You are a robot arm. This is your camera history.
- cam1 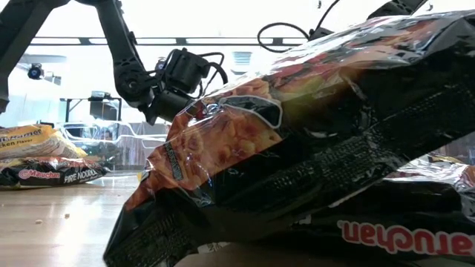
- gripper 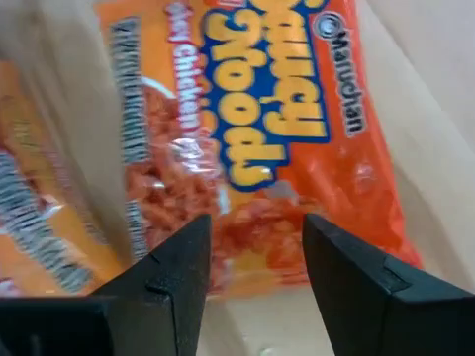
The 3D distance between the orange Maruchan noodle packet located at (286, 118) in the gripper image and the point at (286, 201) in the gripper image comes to 32 millimetres.
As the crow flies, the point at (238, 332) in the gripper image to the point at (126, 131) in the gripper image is 105 millimetres.
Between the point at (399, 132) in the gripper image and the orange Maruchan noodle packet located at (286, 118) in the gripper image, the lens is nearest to the orange Maruchan noodle packet located at (286, 118) in the gripper image.
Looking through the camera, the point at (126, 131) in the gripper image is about 131 millimetres away.
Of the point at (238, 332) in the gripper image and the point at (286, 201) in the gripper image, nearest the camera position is the point at (286, 201) in the gripper image.
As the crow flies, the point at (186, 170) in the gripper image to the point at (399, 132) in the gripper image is 100 millimetres.
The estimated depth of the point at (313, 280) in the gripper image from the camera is 94 millimetres.
